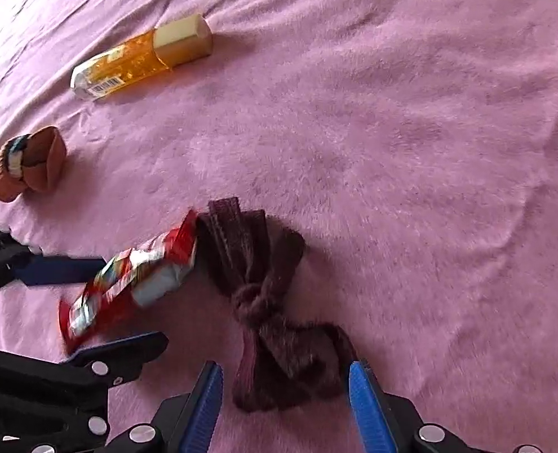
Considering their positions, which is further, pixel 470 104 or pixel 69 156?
pixel 69 156

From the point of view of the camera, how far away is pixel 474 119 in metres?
0.163

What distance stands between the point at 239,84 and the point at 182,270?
125 mm

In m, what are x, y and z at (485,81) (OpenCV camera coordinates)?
(0.120, -0.091, 0.167)

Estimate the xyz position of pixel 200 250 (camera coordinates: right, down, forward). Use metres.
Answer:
(-0.040, 0.012, 0.176)

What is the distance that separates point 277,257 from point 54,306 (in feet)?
0.551

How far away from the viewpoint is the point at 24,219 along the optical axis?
239 millimetres

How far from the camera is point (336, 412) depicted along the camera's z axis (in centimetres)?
14.0

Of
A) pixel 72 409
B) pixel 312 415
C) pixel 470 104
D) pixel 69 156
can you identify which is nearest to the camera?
pixel 72 409

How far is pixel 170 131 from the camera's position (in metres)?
0.217

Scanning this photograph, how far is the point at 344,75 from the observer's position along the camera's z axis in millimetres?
192

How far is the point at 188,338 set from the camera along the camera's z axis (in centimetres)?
17.0

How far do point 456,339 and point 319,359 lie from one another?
0.210 ft

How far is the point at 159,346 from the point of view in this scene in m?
0.159

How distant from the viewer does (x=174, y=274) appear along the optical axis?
16.5cm

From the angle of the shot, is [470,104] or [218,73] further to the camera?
[218,73]

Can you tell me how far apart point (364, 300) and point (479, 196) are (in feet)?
0.257

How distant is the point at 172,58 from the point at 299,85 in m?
0.104

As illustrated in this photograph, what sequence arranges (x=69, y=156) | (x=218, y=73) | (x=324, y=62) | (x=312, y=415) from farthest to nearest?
(x=69, y=156) → (x=218, y=73) → (x=324, y=62) → (x=312, y=415)

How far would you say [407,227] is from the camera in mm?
157

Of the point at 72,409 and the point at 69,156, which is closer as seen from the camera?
the point at 72,409

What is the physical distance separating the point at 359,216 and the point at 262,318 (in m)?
0.067

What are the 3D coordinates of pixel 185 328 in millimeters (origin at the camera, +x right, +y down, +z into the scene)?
(-49, 53, 172)
